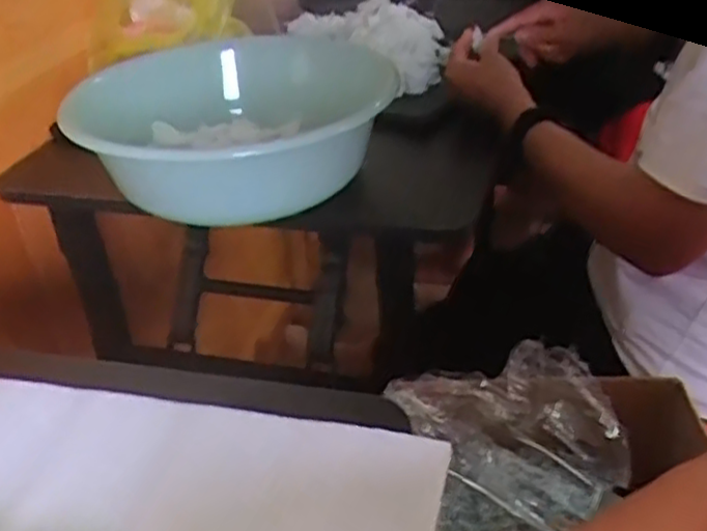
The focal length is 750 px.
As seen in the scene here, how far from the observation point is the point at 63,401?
462 millimetres

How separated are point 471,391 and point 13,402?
36.0 centimetres

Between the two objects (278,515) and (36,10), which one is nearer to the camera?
(278,515)

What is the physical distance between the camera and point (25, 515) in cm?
39.2

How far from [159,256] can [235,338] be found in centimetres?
70.0

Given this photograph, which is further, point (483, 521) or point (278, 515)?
point (483, 521)

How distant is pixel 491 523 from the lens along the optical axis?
627 millimetres

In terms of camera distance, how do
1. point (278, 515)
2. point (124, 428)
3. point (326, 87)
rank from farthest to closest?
point (326, 87) > point (124, 428) > point (278, 515)

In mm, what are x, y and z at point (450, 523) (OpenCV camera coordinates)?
(81, 214, 623)

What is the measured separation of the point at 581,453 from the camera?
2.161 ft

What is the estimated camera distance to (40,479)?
1.353ft

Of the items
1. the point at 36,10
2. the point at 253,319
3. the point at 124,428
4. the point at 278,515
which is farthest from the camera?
the point at 253,319

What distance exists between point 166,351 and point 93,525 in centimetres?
47.8

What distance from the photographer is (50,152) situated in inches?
32.76

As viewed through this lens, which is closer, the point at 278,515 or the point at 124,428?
the point at 278,515

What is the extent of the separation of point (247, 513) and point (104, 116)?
0.44 m

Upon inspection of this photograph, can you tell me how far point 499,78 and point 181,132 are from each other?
32.8 centimetres

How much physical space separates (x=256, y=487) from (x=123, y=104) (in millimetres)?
438

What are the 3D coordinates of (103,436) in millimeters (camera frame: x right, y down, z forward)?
(-143, 98, 429)

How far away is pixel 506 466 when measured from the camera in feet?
2.11

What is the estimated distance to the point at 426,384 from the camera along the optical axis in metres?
0.65

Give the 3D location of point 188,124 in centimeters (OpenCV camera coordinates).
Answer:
(-17.1, -14.5, 77.5)

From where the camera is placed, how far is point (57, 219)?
30.54 inches
